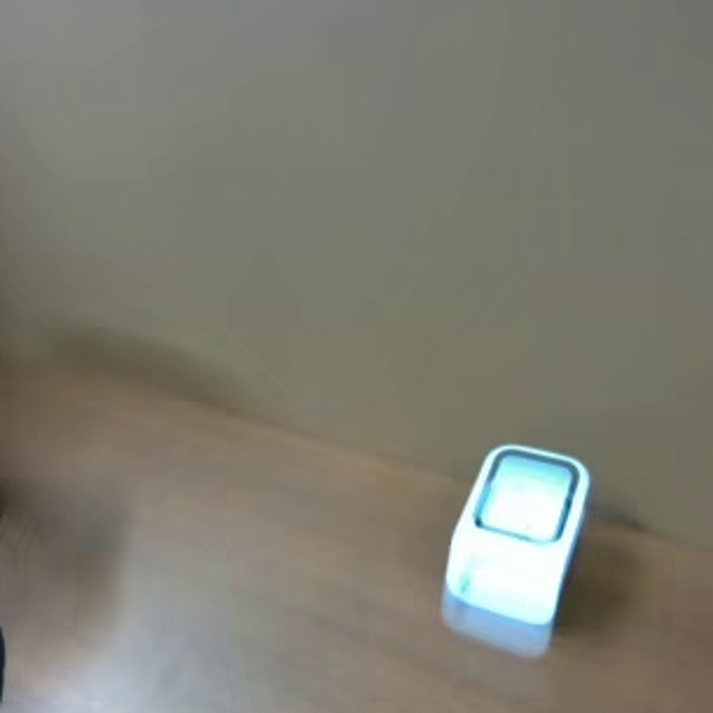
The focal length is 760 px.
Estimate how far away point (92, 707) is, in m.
0.541
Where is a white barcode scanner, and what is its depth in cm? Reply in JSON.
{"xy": [520, 527], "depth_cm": 59.6}
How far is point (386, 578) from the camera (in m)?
0.645
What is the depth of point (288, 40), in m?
0.644
